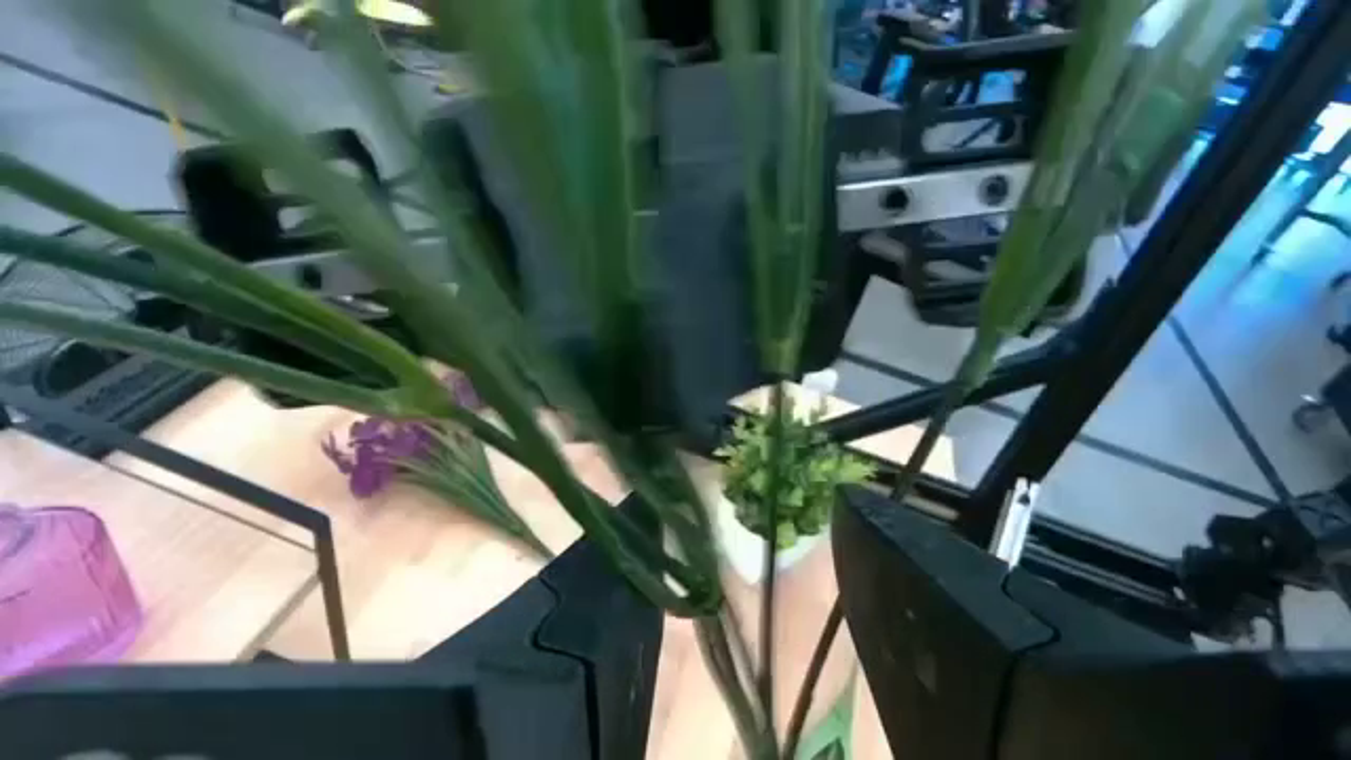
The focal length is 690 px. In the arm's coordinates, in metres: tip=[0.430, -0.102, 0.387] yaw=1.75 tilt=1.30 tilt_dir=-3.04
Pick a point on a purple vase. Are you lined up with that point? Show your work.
Purple vase: pixel (72, 615)
Where the gripper would land if lowered vertically: below the picture
Offset right in the picture ≈ -0.204 m
Offset up in the picture ≈ 0.089 m
Picture right, in the arm's axes = (cos(yaw), sin(yaw)) = (cos(1.75), sin(1.75)) = (-0.178, 0.984)
Picture up, in the arm's axes = (-sin(yaw), cos(yaw)) = (-0.984, -0.178)
Move = offset right · picture right + offset up · picture up = -0.204 · (-0.178, 0.984) + 0.089 · (-0.984, -0.178) = (-0.051, -0.217) m
Target = tip + move = (0.430, -0.102) + (-0.051, -0.217) = (0.379, -0.319) m
Distance to move = √((-0.051)² + (-0.217)²) = 0.223 m
Lined up (within 0.02 m)? 0.223 ≥ 0.02, so no
